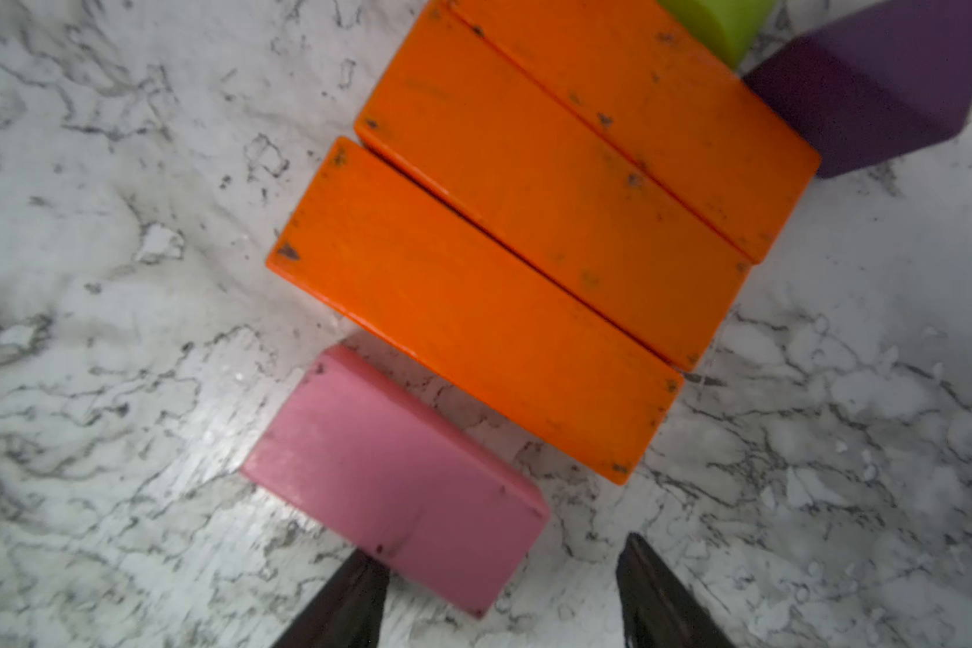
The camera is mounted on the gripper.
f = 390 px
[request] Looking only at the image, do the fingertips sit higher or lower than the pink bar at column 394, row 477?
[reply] lower
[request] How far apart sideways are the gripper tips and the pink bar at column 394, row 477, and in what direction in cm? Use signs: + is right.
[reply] -2.4
